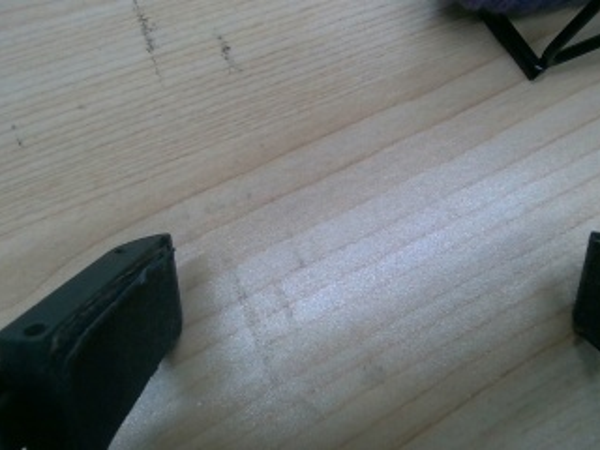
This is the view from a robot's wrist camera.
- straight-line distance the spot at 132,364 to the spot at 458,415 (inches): 2.7
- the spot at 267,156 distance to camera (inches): 4.5
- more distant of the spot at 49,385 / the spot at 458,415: spot at 458,415
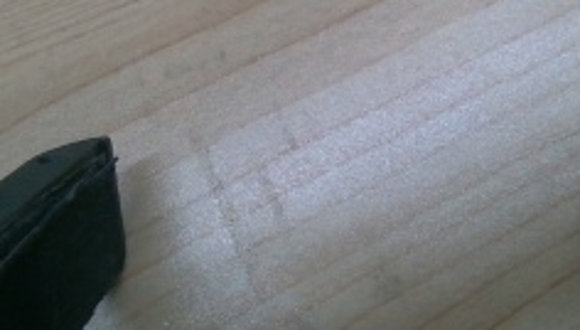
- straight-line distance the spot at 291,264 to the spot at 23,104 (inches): 2.5
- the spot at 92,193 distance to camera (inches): 3.1
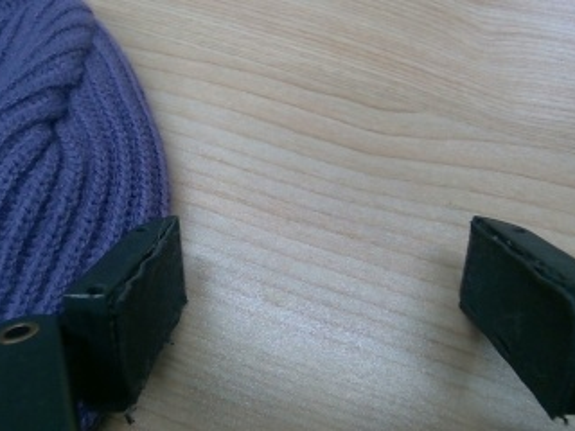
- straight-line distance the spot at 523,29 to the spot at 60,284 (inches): 6.9
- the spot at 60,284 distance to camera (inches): 3.4
